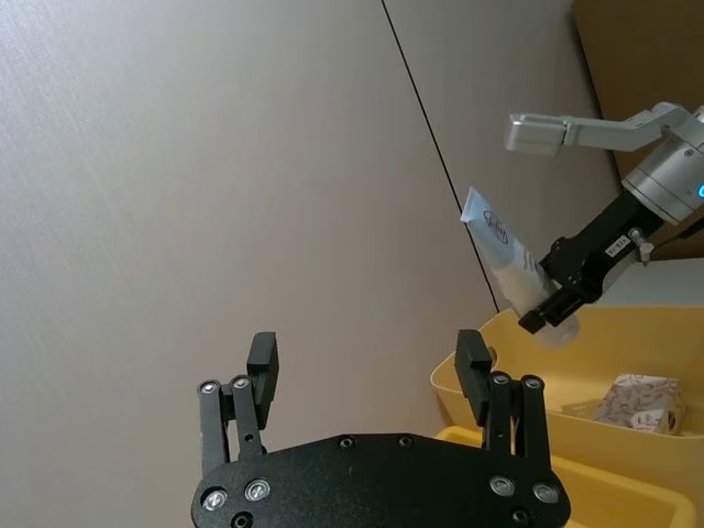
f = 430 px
What depth would a depth sensor at the camera report for the surface at x=439, y=484 (inches)? No need to be exact.
Approximately 5 inches.
The surface at x=29, y=350 is how far from the camera (inches)? No need to be exact.
It's roughly 13 inches from the lens.
I'm wondering how far the surface at x=439, y=484 is from the surface at x=29, y=350. In inches, please. No need to be exact.
They're about 13 inches apart.
Depth of the surface at x=582, y=131 from the viewer (inches)? No need to be exact.
Its depth is about 13 inches.
How far is the surface at x=679, y=466 from where the picture was taken (inches)? No need to be exact.
13 inches from the camera.
What's the range from the camera to the surface at x=374, y=249 (inches)? No need to be exact.
20 inches, roughly.
Quick one: depth of the surface at x=515, y=207 (inches)? No need to be exact.
Approximately 26 inches.
